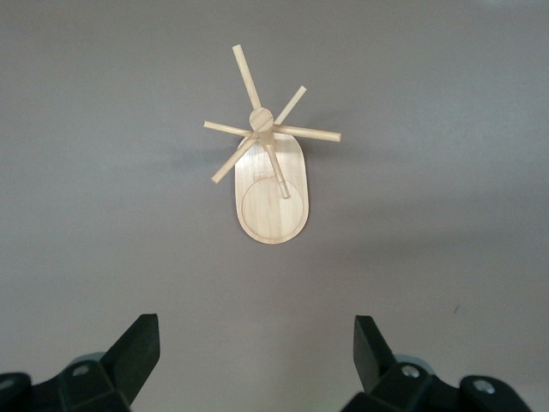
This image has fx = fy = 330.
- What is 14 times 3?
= 14 times 3 is 42.
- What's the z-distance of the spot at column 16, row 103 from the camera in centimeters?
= 62.0
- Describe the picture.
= A small stand with several arms sits on a plain grey surface, with two black gripper fingers at the bottom of the view.
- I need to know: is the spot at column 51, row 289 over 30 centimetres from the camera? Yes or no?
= yes
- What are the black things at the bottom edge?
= They are the fingers of a gripper.
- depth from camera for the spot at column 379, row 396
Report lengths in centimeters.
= 8.9
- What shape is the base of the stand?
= A long rounded oval
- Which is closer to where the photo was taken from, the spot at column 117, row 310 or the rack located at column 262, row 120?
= rack located at column 262, row 120
